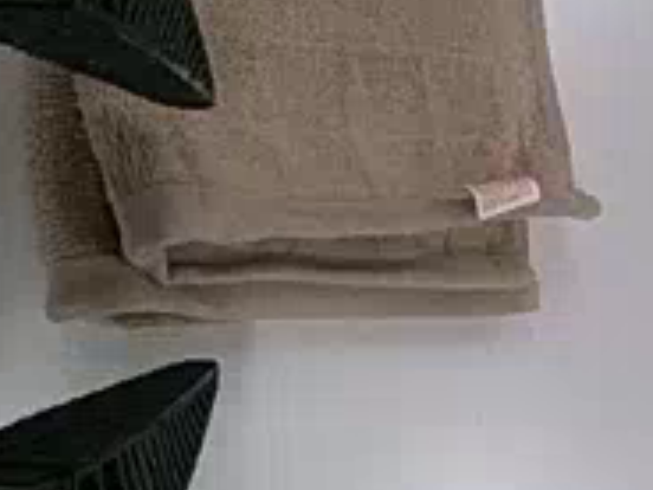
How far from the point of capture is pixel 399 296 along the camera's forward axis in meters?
0.270

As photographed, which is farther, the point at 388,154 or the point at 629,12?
the point at 629,12

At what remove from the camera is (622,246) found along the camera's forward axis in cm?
33.1

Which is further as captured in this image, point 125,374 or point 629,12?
point 629,12

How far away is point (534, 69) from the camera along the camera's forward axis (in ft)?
0.954

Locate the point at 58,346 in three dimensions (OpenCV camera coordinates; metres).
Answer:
(-0.074, 0.029, 0.242)

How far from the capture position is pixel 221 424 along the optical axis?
254mm

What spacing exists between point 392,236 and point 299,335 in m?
0.046

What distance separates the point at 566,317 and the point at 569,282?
15mm

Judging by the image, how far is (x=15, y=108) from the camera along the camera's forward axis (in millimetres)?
246

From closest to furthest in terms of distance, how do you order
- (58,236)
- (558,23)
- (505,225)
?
(58,236), (505,225), (558,23)

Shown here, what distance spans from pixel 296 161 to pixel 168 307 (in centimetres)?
5.7

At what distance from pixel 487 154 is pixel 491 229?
2.8 centimetres

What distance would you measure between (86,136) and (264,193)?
5.1 centimetres

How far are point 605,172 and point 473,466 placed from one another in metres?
0.144

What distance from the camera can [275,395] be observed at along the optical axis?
26.2cm

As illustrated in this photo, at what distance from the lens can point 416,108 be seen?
0.884 feet

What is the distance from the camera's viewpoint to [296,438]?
26.2cm

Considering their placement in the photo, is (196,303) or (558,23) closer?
(196,303)

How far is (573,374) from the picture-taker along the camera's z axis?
0.310 meters

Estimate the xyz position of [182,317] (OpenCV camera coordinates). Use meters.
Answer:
(-0.041, 0.022, 0.247)

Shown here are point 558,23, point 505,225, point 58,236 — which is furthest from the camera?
point 558,23

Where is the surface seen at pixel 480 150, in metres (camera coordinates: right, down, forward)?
(0.056, -0.034, 0.273)
